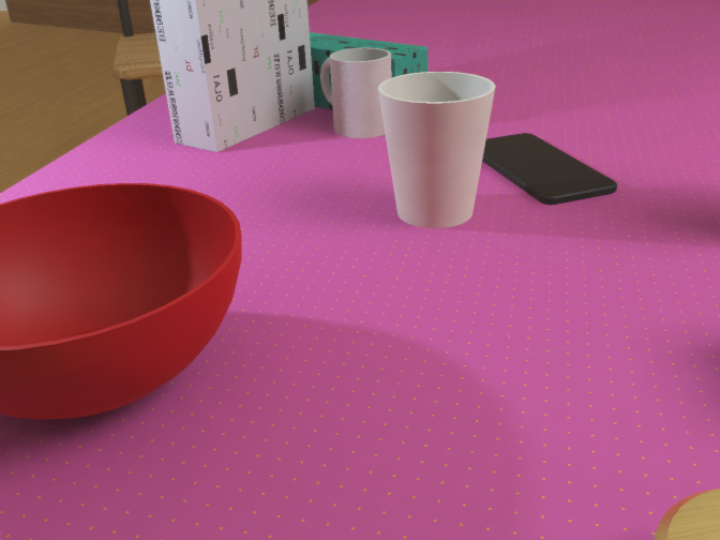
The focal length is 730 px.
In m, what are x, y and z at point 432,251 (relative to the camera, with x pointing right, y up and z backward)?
(0.055, 0.014, -0.557)

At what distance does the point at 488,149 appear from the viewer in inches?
28.42

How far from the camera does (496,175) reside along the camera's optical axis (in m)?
0.684

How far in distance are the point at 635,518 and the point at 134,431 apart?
0.254 metres

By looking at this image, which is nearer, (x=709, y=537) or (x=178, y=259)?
(x=709, y=537)

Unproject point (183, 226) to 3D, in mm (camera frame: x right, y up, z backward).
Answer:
(-116, 29, -481)

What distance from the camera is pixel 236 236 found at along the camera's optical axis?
0.410m

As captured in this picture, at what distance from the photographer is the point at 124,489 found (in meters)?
0.355

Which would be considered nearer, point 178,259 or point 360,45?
point 178,259

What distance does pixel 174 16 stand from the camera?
0.719 metres

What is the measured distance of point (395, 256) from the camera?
21.72 inches

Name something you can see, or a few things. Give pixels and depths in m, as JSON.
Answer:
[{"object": "phone", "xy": [544, 169], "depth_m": 0.669}, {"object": "mug", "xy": [356, 90], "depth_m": 0.766}, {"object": "cup", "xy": [436, 144], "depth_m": 0.546}, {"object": "bowl", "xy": [64, 293], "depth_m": 0.483}]

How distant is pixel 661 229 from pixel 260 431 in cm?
36.4

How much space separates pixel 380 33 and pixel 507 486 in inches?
41.51

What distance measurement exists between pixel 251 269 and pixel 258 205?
0.118m

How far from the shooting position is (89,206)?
1.600 ft

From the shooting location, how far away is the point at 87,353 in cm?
33.2
